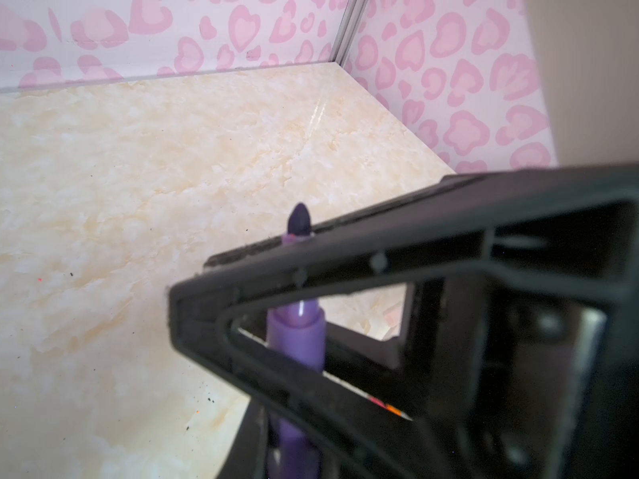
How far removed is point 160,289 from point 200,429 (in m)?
0.130

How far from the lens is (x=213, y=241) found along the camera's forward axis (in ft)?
1.034

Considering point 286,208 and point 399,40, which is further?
point 399,40

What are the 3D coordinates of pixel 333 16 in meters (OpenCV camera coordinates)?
(0.030, -0.501, 0.652)

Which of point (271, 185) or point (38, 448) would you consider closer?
point (38, 448)

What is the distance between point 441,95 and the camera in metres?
0.632

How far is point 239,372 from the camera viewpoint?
60mm

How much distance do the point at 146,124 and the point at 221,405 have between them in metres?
0.370

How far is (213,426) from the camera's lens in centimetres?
22.5

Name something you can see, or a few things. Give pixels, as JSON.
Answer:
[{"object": "held purple pen", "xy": [294, 331]}]

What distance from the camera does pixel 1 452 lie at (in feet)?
0.552

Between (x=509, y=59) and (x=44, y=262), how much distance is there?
0.762m

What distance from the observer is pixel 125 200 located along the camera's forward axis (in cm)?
30.0

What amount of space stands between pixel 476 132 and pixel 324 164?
1.215 feet

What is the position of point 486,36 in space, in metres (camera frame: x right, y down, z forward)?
(0.311, -0.360, 0.544)

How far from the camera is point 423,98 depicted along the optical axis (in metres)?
0.659

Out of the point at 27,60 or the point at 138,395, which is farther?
the point at 27,60

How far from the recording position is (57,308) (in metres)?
0.223
